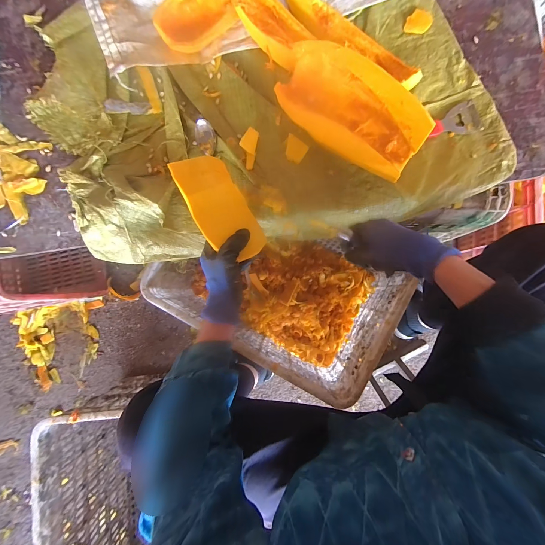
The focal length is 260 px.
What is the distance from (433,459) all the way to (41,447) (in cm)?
76.5

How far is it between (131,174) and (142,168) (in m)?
0.024

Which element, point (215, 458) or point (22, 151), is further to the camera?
point (22, 151)

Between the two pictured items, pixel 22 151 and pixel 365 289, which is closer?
pixel 22 151

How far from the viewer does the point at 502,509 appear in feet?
0.618

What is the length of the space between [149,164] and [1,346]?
984 mm

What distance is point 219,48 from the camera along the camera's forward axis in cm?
50.4

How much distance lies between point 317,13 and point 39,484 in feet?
3.653

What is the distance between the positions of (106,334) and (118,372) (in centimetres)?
13.6

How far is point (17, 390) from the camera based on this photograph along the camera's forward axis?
2.999 ft

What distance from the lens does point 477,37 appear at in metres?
0.499

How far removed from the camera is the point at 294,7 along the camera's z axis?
0.486m

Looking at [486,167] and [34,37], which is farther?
[34,37]

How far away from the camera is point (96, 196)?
1.543 ft

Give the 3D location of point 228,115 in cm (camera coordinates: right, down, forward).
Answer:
(-8.6, -30.9, 51.0)

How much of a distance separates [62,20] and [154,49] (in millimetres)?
209

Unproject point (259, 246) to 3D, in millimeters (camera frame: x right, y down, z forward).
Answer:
(-20, -42, 418)

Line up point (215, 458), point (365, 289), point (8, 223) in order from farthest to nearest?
point (365, 289)
point (8, 223)
point (215, 458)

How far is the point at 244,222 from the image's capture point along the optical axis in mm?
409

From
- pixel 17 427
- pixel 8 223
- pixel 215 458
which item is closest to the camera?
pixel 215 458

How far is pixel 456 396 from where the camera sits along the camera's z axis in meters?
0.425

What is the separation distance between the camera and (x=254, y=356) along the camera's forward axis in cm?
54.2

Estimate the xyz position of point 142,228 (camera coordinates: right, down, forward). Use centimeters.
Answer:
(-25.1, -8.6, 49.9)
